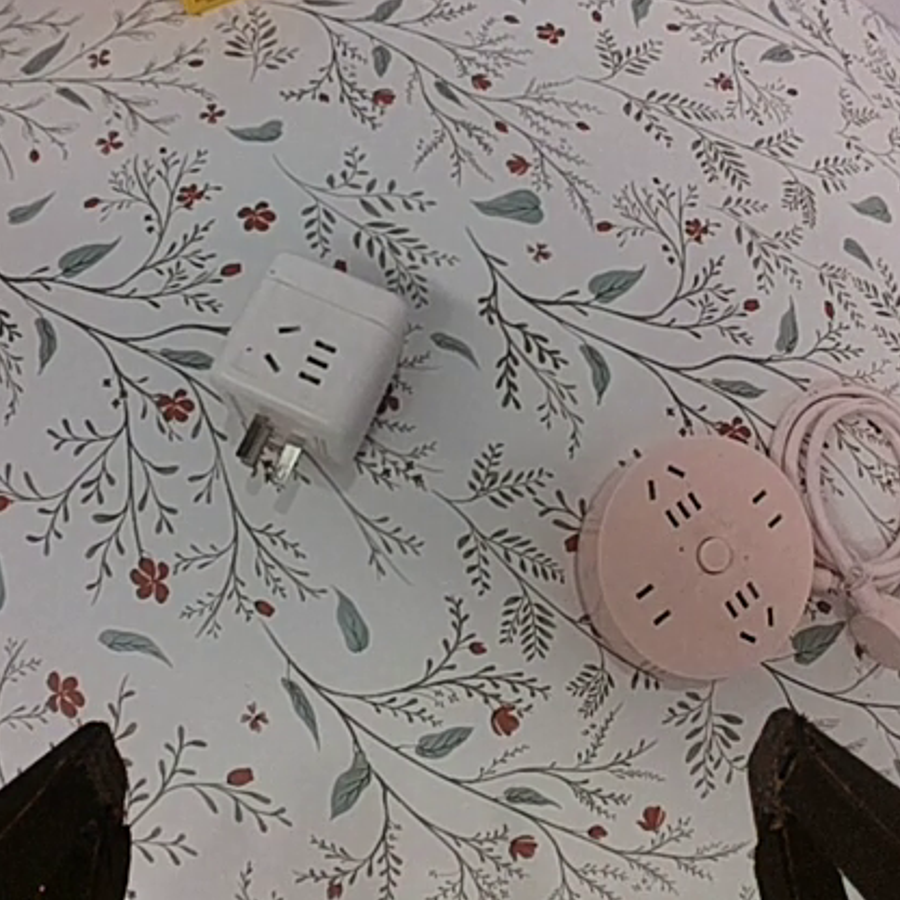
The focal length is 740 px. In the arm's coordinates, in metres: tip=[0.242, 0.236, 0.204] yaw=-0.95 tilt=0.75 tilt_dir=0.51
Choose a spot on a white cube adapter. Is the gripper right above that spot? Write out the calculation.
White cube adapter: at (308, 362)
Where the gripper would land: (387, 676)
Gap right in the image ≈ -0.030 m
Gap up in the image ≈ 0.110 m
Image right, in the arm's axes = (cos(yaw), sin(yaw)) = (cos(-0.95), sin(-0.95)) = (0.582, -0.813)
Image up, in the arm's axes = (-sin(yaw), cos(yaw)) = (0.813, 0.582)
Move = gap right × image right + gap up × image up = -0.030 × (0.582, -0.813) + 0.110 × (0.813, 0.582) = (0.072, 0.088) m
Target = tip + move = (0.242, 0.236) + (0.072, 0.088) = (0.314, 0.324) m
Distance to move = √(0.072² + 0.088²) = 0.114 m
Lined up (within 0.02 m)? 0.114 ≥ 0.02, so no
